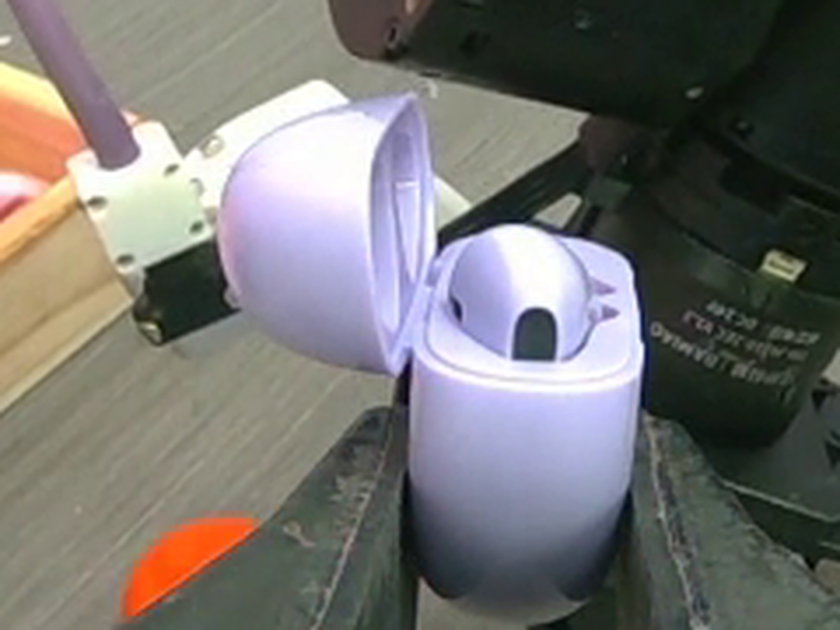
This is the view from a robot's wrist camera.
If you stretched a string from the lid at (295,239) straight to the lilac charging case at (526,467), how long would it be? approx. 2.7 centimeters
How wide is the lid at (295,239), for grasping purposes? approx. 2.1 centimeters
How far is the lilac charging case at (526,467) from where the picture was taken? approx. 11.3 centimeters
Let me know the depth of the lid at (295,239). approx. 11.7 centimeters
